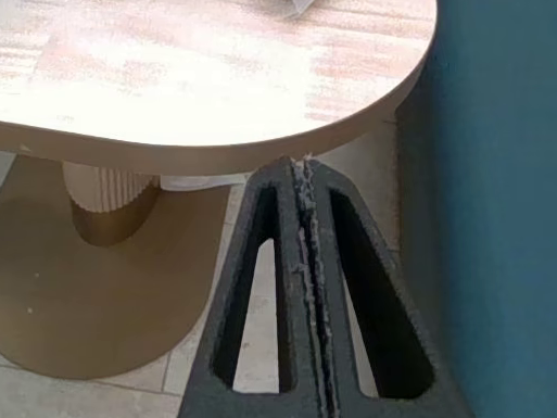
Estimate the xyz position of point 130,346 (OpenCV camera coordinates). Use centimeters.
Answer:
(-20.2, 18.7, 92.9)

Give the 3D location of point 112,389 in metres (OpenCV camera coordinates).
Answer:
(-0.219, 0.237, 0.897)

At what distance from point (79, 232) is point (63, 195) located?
83 mm

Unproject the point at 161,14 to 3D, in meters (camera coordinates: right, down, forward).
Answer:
(-0.061, -0.099, 0.353)

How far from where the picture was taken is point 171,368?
3.039 ft

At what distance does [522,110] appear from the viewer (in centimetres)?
78.9

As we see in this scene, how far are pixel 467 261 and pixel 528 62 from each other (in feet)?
1.006

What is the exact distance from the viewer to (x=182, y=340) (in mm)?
960

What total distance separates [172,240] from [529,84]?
0.537 metres

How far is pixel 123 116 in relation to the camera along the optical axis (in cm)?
30.3

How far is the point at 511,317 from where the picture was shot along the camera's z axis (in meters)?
0.617

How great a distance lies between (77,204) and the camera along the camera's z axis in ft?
3.198

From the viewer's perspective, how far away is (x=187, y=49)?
1.109 ft

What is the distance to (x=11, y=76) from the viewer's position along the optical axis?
0.310 metres

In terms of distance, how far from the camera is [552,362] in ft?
1.948

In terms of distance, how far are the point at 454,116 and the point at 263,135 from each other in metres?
0.525

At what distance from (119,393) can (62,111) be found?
668mm
